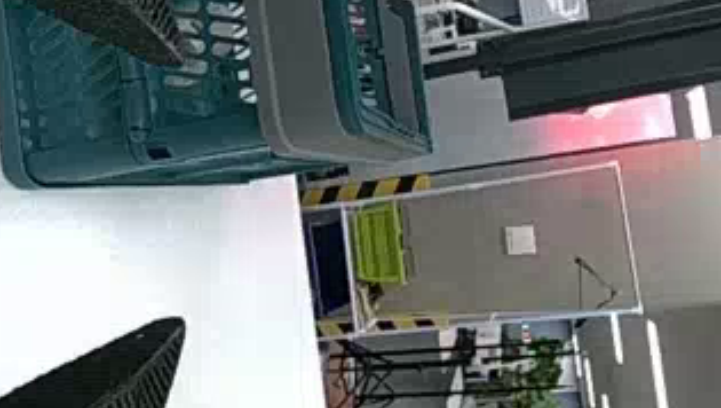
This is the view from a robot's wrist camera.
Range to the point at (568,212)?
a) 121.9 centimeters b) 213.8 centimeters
b
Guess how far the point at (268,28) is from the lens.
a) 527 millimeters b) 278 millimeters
b
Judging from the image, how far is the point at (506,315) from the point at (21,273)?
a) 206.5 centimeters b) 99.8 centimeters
a
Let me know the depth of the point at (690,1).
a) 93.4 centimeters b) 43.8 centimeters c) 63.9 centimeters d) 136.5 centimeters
d
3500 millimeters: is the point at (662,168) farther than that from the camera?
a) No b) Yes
a
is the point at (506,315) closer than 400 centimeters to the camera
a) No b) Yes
b
